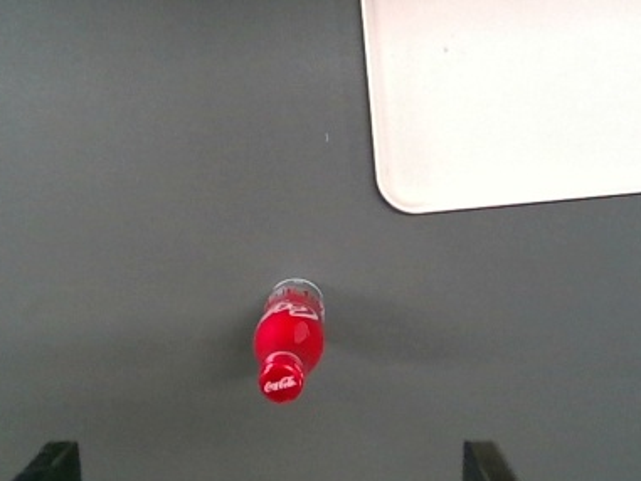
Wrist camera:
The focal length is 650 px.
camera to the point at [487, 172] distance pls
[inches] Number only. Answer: 22.4
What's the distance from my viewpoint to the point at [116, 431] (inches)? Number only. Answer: 23.9
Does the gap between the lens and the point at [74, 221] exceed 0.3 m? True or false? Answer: True.
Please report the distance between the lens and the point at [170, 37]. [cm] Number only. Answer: 55.3
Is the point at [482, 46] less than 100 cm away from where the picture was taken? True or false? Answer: True.
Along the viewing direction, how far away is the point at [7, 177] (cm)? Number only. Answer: 57.1
